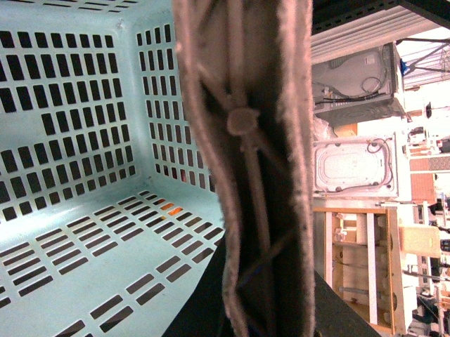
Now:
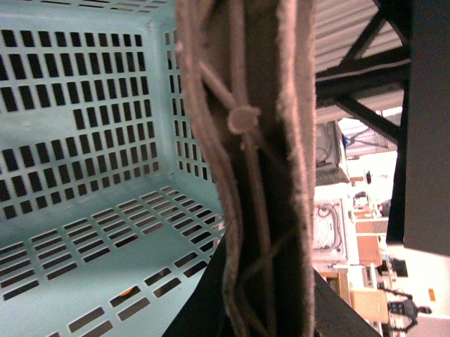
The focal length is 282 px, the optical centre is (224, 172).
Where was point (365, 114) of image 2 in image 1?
[441, 8]
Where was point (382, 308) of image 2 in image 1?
on the gripper
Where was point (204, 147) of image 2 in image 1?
moved
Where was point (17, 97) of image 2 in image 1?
out of view
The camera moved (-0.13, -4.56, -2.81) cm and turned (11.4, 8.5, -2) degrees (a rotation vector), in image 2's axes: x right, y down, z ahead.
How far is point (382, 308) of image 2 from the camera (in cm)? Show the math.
In image 1: it moves with the camera, so can't triangulate
Estimated depth ≈ 6.2 cm
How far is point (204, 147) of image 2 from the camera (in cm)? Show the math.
In image 1: it moved, so can't triangulate
Estimated depth ≈ 7.7 cm
